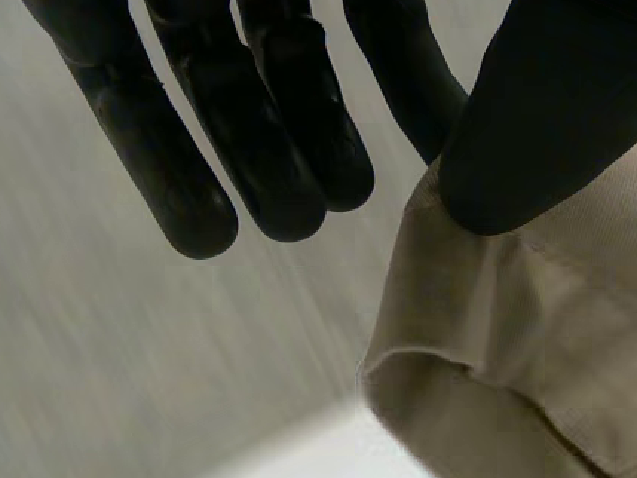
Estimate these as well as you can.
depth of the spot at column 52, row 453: 593 mm
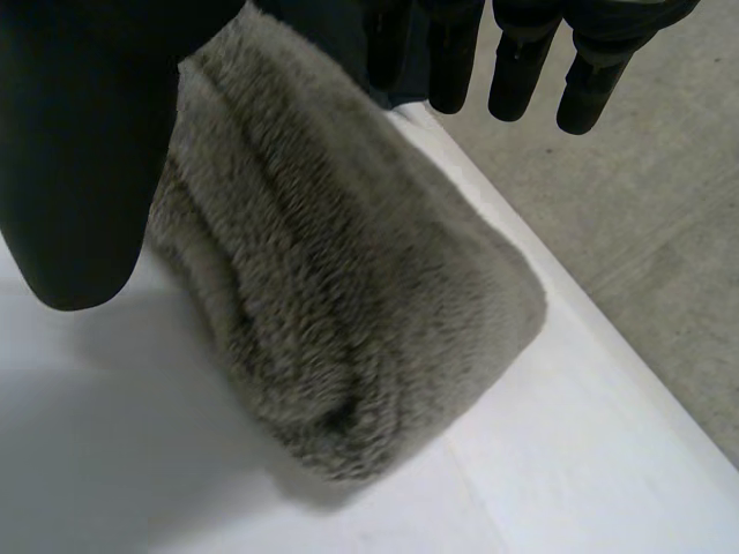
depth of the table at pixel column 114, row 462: 110 mm
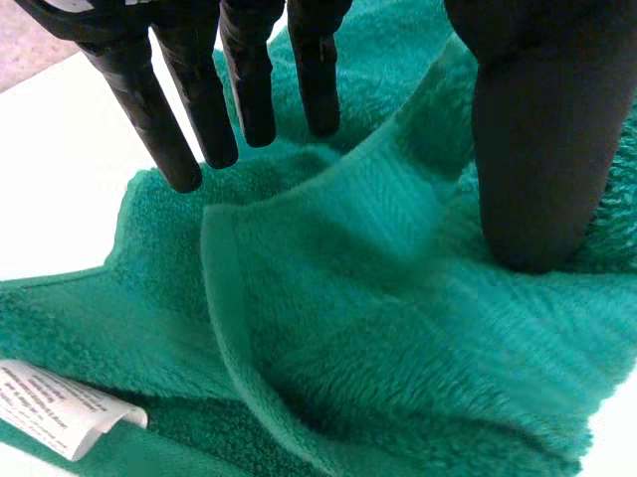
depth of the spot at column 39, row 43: 480 mm
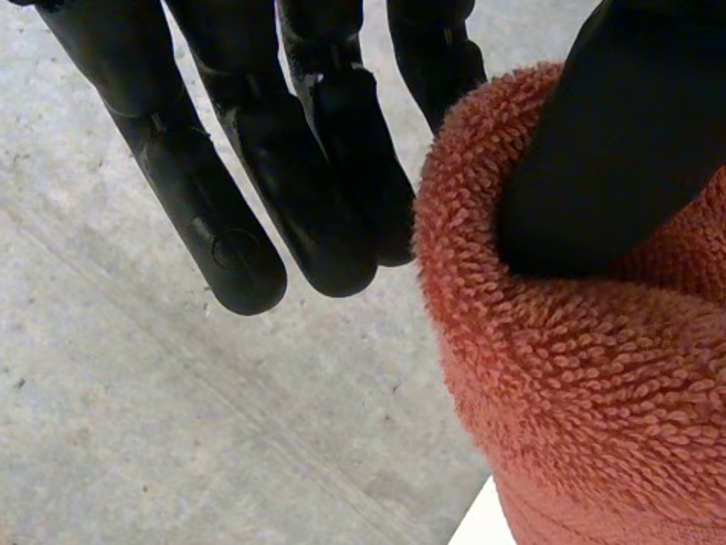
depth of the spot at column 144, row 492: 643 mm
